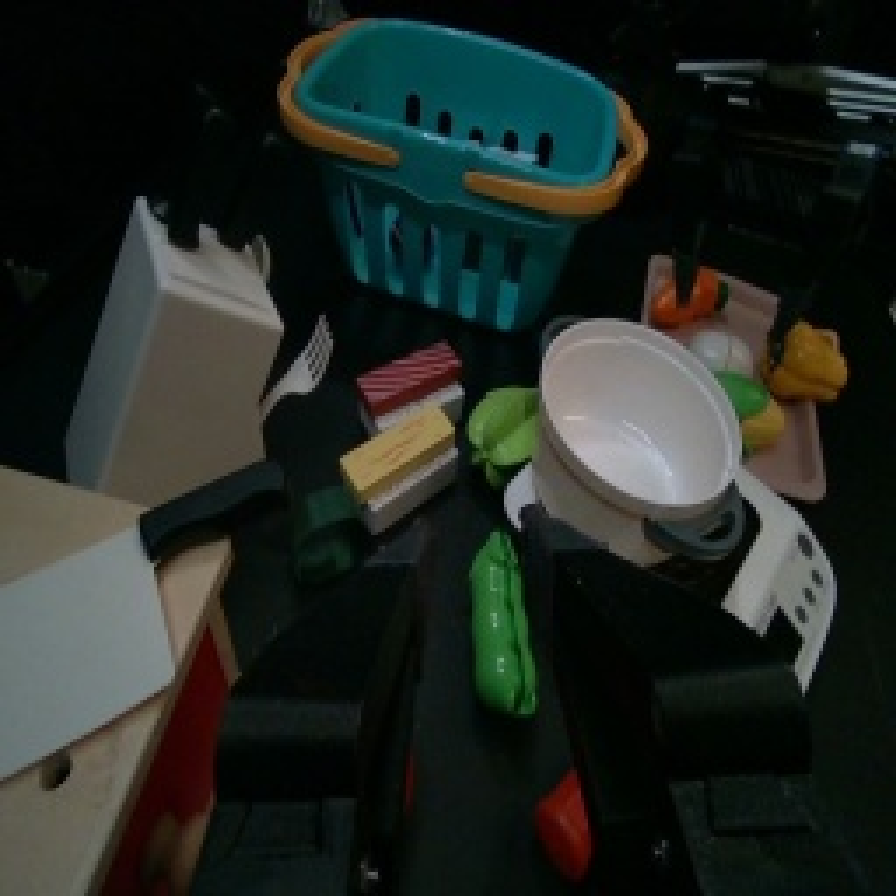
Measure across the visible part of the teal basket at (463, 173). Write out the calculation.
Physical span ~ 22.4 cm
Edges: (282, 113), (591, 216)
Span in the image = sqrt((591 - 282)**2 + (216 - 113)**2) = 326 px
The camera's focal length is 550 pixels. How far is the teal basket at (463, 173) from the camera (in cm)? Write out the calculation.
Distance = focal length * physical span / span in the image = 550 * 22.4 / 326 = 37.8 cm
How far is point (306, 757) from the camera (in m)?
0.07
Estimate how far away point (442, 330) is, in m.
0.46
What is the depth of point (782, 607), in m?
0.33
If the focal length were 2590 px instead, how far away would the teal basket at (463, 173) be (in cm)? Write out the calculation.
Distance = focal length * physical span / span in the image = 2590 * 22.4 / 326 = 178.0 cm
